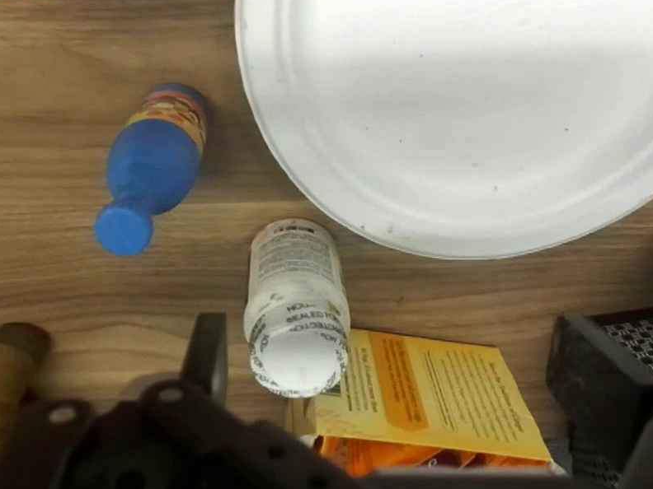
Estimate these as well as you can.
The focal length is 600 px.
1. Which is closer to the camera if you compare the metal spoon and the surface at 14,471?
not in view
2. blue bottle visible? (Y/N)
Y
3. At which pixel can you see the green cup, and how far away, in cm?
green cup not found
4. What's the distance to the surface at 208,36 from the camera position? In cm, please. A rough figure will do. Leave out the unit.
26
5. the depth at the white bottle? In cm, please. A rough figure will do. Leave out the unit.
23
